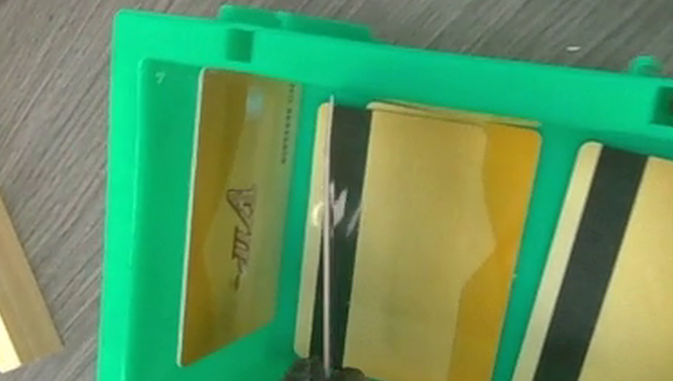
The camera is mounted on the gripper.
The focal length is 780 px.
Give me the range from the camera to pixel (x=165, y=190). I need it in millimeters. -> 200 mm
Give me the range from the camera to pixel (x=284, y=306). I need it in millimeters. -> 259 mm
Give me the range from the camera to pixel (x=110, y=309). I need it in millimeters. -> 199 mm
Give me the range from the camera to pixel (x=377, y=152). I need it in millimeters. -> 241 mm
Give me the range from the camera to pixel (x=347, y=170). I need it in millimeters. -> 245 mm
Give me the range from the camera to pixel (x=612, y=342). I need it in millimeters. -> 218 mm
